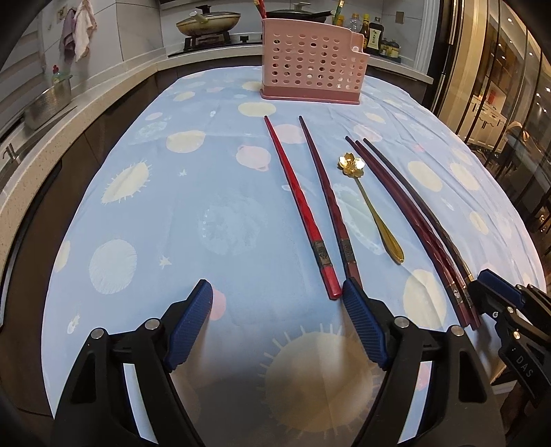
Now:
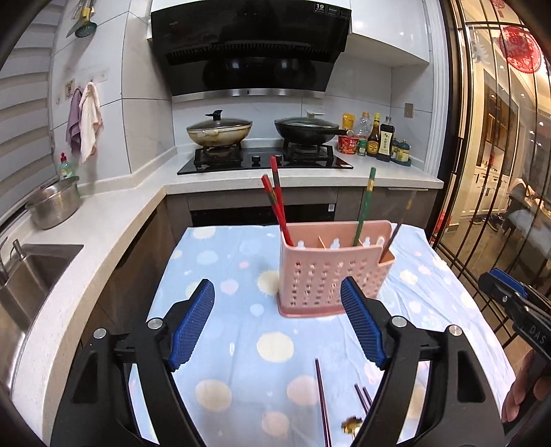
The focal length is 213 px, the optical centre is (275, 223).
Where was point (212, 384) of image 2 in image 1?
[186, 136]
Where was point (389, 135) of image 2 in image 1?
[378, 32]
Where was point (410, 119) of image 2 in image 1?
[401, 25]
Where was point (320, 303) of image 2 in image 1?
[301, 83]
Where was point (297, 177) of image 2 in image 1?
hidden
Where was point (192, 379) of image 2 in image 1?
[166, 138]
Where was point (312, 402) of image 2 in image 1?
[298, 143]
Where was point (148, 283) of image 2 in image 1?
hidden
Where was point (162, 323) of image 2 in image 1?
on the gripper
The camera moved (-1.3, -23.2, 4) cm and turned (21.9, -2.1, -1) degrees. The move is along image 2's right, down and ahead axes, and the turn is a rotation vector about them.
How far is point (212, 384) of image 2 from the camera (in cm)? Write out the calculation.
In image 1: (186, 136)
Lens distortion: too large to triangulate
Depth by eye ≈ 21.5 cm
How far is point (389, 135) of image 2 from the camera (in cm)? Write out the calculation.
In image 1: (378, 32)
Lens distortion: too large to triangulate
Depth by eye ≈ 99.3 cm
